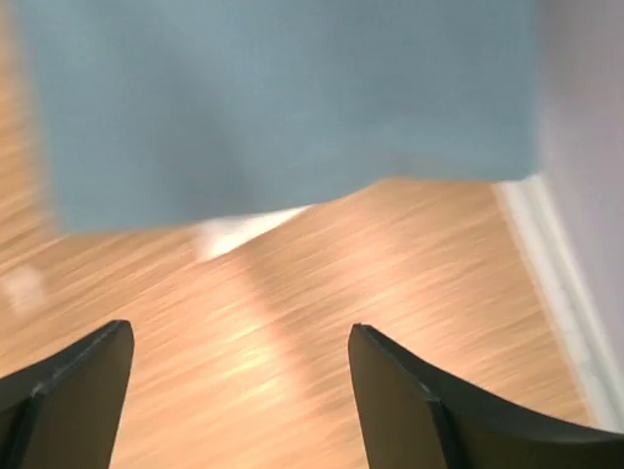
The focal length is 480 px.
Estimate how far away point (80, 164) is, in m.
0.298
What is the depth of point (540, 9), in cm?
26.4
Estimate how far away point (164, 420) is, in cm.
33.4
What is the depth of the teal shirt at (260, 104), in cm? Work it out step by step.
Actual size ~ 30.7 cm
Opposite edges: (32, 104), (534, 104)
Apparent size = 534 - 32 = 502 px
Depth = focal length * actual size / apparent size = 480 * 30.7 / 502 = 29.4 cm
